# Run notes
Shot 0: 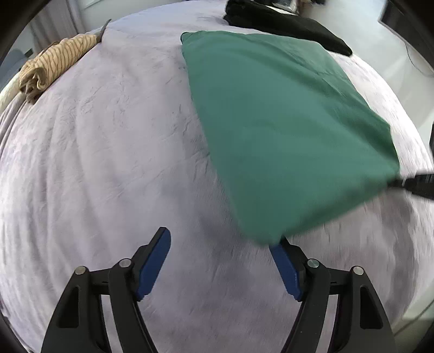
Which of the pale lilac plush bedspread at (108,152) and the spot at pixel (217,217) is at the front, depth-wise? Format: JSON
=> {"estimate": "spot at pixel (217,217)"}
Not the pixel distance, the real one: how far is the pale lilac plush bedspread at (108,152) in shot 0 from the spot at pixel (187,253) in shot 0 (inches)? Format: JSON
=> {"estimate_in": 5.9}
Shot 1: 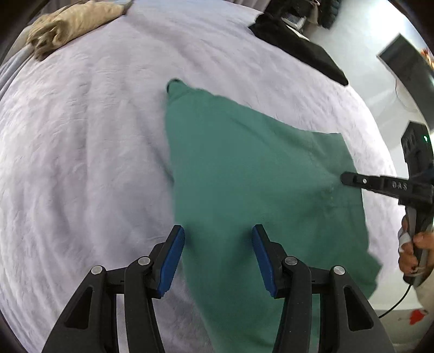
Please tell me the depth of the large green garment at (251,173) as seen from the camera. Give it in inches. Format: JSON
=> {"estimate_in": 6.5}
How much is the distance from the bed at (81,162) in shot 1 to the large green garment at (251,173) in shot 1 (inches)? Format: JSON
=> {"estimate_in": 8.5}
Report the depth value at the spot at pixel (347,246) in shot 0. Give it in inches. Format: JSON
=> {"estimate_in": 5.2}
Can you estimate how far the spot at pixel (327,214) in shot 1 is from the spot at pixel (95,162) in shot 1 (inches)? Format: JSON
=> {"estimate_in": 12.0}
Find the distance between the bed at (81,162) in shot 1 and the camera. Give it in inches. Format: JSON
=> {"estimate_in": 6.7}
